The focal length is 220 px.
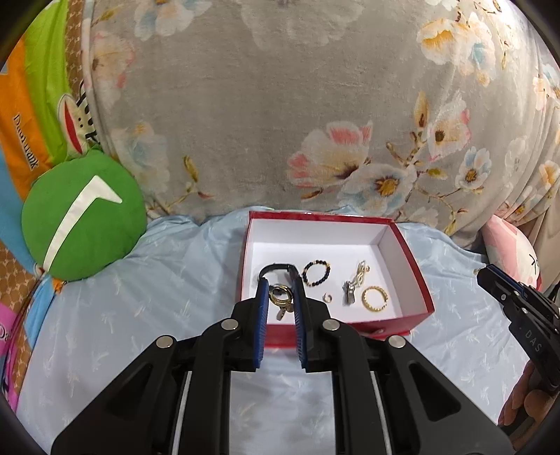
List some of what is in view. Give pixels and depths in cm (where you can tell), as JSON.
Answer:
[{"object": "green round cushion", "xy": [82, 217]}, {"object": "gold earring", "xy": [281, 296]}, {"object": "gold bangle", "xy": [375, 298]}, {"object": "tiny gold hoop", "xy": [327, 297]}, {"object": "pale blue bed sheet", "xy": [140, 297], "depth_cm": 34.6}, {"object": "silver-and-gold clip", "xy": [355, 283], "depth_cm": 42.2}]

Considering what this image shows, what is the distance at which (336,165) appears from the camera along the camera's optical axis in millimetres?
457

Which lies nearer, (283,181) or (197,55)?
(197,55)

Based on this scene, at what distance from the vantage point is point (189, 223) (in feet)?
1.77

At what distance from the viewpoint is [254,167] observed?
1.502 feet

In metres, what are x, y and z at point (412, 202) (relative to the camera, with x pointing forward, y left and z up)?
(0.546, -0.391, 0.073)

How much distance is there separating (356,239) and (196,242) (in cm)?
36.9

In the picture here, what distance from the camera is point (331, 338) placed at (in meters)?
0.07

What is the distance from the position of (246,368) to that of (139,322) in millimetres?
363

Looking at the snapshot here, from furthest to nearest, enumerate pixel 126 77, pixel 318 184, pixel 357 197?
pixel 357 197 > pixel 318 184 > pixel 126 77

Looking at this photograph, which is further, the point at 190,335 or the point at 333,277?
the point at 333,277

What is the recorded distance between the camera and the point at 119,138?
37.6cm

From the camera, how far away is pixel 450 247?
0.53m

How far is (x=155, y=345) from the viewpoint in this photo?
5.7 centimetres

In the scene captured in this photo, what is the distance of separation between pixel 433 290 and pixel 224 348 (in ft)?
1.88

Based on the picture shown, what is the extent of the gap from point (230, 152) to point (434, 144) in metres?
0.49

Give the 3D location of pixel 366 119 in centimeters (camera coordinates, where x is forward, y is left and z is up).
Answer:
(37.2, -17.4, 21.8)

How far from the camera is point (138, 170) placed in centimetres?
44.4
